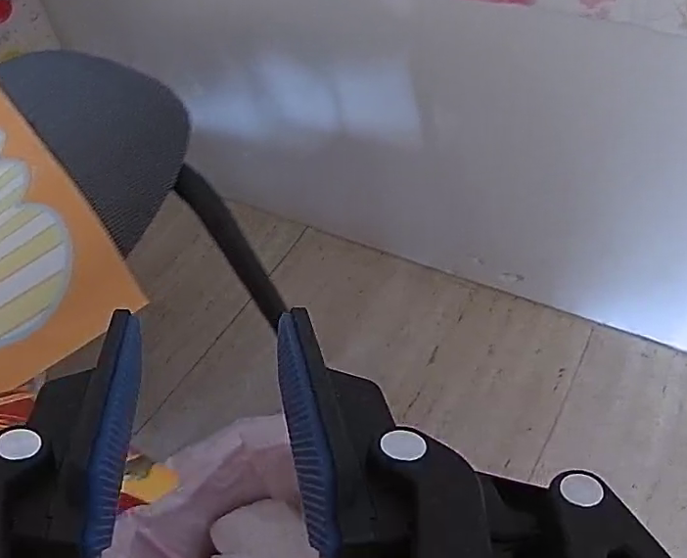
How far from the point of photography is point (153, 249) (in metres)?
0.955

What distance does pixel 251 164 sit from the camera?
0.891 metres

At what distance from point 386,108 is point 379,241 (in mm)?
242

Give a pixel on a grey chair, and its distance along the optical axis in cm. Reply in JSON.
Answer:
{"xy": [92, 121], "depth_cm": 35.7}

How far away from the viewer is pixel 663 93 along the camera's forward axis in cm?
47.4

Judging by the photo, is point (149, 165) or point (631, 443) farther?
point (631, 443)

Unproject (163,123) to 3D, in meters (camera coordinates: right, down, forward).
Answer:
(-0.111, -0.096, 0.354)

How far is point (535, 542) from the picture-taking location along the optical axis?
0.258 ft

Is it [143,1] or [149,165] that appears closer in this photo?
[149,165]

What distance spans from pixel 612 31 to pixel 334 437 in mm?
494

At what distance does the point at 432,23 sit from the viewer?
1.794ft

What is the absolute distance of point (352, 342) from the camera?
0.798 metres

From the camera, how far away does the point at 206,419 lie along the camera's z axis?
0.747 m

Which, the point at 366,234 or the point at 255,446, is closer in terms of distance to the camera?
the point at 255,446

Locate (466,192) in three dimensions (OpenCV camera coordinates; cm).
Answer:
(14.7, -9.8, 70.3)

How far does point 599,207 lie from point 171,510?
1.656 feet

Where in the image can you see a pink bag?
(160, 512)

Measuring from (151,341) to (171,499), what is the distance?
18.19 inches

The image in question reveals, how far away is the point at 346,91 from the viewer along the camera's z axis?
2.224ft
